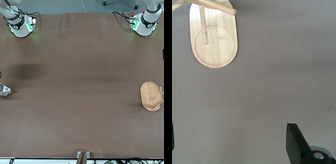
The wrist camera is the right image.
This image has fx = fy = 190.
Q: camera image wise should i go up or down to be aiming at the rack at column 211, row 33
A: Up.
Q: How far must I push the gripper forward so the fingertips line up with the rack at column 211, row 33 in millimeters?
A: 413 mm.
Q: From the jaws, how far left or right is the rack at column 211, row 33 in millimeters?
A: 79 mm to the left.
